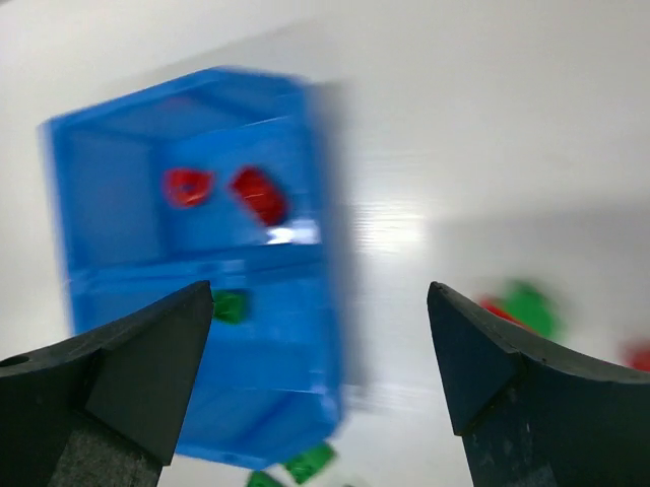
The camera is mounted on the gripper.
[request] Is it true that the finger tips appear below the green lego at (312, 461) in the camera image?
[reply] No.
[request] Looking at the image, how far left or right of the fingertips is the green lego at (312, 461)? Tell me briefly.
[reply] Should be 0.016 metres left.
